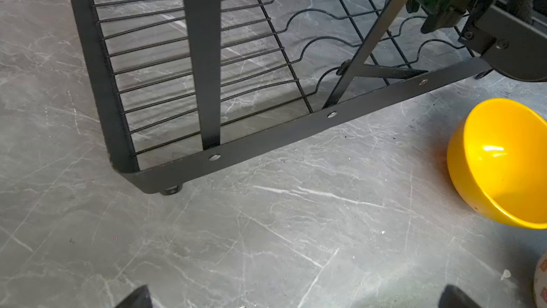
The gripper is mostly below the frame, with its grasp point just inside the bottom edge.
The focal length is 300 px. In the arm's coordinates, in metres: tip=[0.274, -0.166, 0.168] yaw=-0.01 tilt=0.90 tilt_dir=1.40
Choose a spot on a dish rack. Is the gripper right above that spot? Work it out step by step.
Dish rack: pixel (274, 135)
Spot straight below the gripper: (254, 287)
Offset right in the image ≈ 0.005 m
Offset up in the image ≈ 0.100 m
Image right, in the arm's axes = (cos(yaw), sin(yaw)) = (cos(-0.01), sin(-0.01)) = (1.000, -0.010)
Image up, in the arm's axes = (-sin(yaw), cos(yaw)) = (0.010, 1.000)
Move = offset right * image right + offset up * image up = 0.005 * (1.000, -0.010) + 0.100 * (0.010, 1.000) = (0.006, 0.100) m
New position = tip + move = (0.274, -0.166) + (0.006, 0.100) = (0.280, -0.066) m
Distance to move = sqrt(0.006^2 + 0.100^2) = 0.100 m
Lined up (within 0.02 m)? 0.100 >= 0.02, so no
